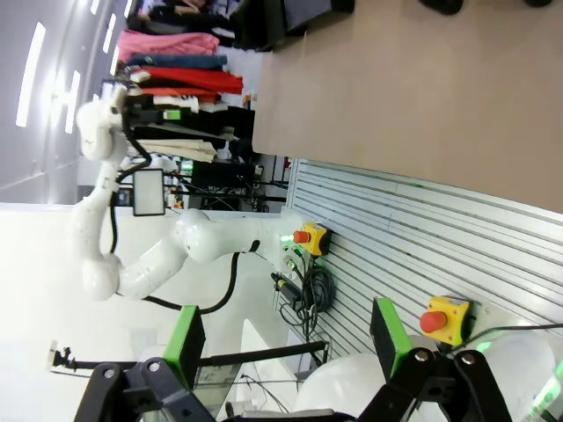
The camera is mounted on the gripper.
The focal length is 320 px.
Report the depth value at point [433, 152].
about 45.8 cm
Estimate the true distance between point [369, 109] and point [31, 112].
about 414.2 cm
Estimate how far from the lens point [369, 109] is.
about 58.9 cm
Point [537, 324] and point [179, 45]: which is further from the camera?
point [179, 45]
